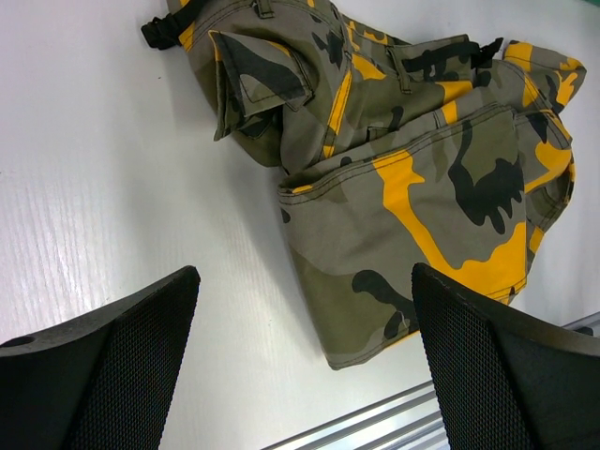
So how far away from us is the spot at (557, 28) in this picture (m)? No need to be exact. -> 0.52m
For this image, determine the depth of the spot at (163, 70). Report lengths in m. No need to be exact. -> 0.30m
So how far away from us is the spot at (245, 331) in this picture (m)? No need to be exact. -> 0.34m
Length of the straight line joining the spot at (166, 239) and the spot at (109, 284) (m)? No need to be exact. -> 0.06m
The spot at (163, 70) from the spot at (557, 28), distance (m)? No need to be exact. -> 0.54m
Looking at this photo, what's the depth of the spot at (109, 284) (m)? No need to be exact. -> 0.29m
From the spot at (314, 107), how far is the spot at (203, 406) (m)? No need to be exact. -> 0.28m
